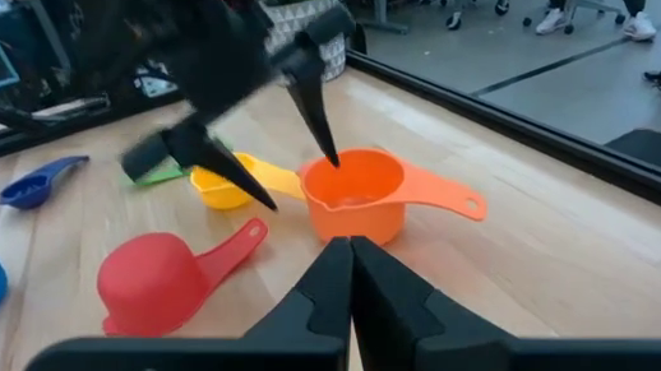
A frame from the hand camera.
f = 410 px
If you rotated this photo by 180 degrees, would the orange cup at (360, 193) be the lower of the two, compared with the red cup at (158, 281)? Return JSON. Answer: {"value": "yes"}
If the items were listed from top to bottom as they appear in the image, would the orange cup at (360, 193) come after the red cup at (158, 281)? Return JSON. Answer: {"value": "no"}
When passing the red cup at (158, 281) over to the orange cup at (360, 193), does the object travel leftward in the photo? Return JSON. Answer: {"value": "no"}
